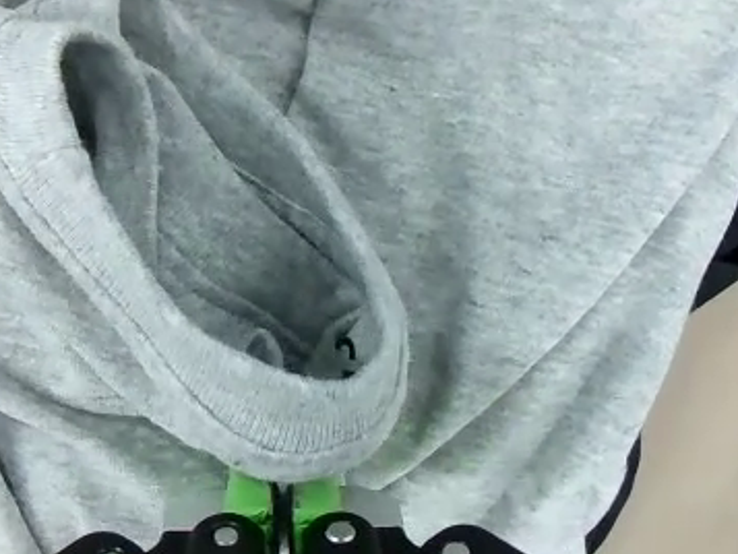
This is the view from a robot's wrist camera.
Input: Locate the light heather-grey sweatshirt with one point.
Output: (515, 83)
